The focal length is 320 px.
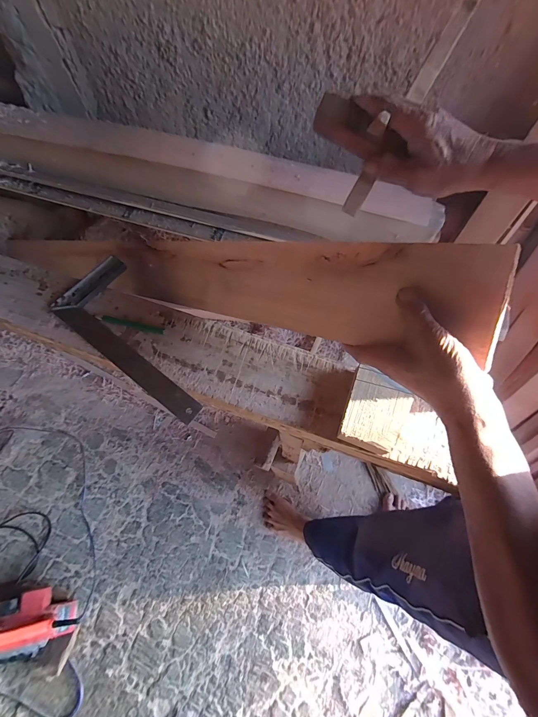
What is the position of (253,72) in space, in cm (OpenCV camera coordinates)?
(-3.7, -66.8, 75.4)

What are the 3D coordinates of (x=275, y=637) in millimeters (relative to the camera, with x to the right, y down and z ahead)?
(20, 825, 955)

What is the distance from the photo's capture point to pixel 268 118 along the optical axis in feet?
2.724

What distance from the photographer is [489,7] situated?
1.856 feet

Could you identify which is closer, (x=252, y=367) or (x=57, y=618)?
(x=252, y=367)

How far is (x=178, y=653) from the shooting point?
93.6 cm

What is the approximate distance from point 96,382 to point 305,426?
1046 millimetres

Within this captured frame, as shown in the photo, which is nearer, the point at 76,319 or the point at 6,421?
the point at 76,319

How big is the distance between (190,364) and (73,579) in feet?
3.095

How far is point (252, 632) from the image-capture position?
3.144 ft

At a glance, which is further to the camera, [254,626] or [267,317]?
[254,626]

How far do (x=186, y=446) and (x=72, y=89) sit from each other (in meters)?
1.141

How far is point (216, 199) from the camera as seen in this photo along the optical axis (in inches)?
32.34

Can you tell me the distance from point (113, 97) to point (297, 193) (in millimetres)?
639

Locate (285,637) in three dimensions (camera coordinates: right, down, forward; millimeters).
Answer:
(49, 825, 956)

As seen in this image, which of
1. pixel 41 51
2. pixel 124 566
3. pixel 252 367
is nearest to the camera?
pixel 252 367

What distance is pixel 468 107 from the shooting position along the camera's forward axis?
704 millimetres

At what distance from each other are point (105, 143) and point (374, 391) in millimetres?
847

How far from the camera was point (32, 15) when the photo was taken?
0.785 meters

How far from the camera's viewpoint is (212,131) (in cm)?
90.6

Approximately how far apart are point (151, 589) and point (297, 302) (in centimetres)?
106.0

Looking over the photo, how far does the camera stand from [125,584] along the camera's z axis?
3.321 feet

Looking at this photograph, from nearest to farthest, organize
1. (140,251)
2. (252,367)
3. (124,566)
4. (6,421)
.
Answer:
(252,367) < (140,251) < (124,566) < (6,421)
